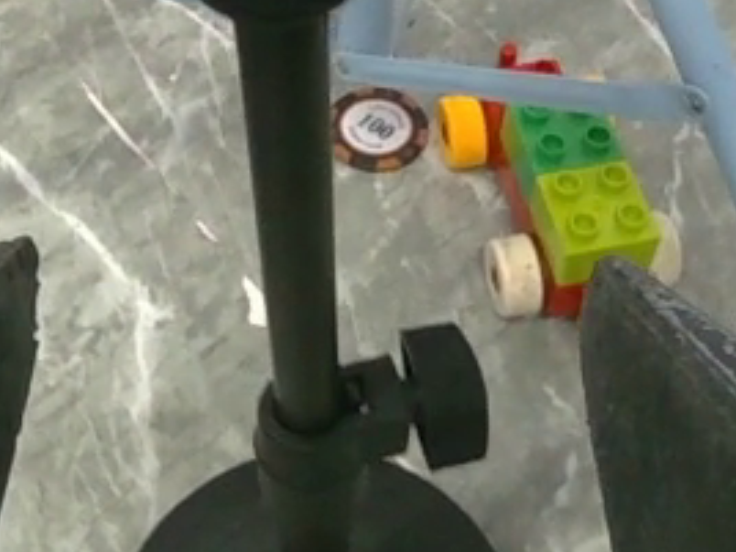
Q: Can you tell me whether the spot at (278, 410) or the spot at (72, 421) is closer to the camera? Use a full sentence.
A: Comparing the spot at (278, 410) and the spot at (72, 421), the smaller distance from the camera belongs to the spot at (278, 410).
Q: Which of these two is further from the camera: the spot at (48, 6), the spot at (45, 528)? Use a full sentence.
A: Of the two, the spot at (48, 6) and the spot at (45, 528), the farther is the spot at (48, 6).
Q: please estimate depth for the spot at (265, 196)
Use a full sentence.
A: Relative to the camera, the spot at (265, 196) sits at a depth of 17.0 cm.
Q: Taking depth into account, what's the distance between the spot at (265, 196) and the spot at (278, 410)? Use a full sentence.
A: distance from the spot at (265, 196) to the spot at (278, 410) is roughly 6.1 cm
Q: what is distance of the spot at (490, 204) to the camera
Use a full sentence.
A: In this image, the depth of the spot at (490, 204) is roughly 43.4 cm.
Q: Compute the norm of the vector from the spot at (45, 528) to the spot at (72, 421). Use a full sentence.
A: Measured point to point, the spot at (45, 528) and the spot at (72, 421) are 3.5 cm apart.
